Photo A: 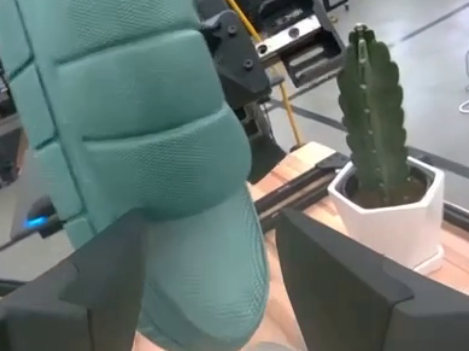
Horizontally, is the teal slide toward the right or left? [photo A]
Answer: left
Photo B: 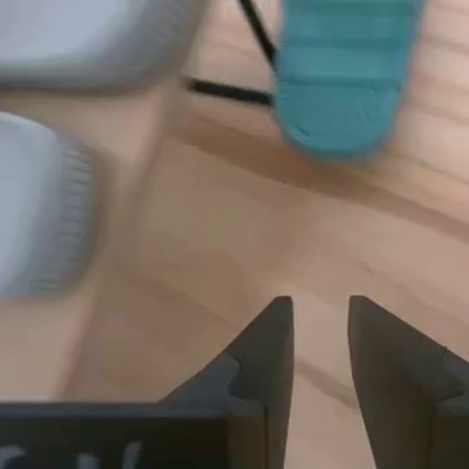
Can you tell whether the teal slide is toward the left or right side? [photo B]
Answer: right
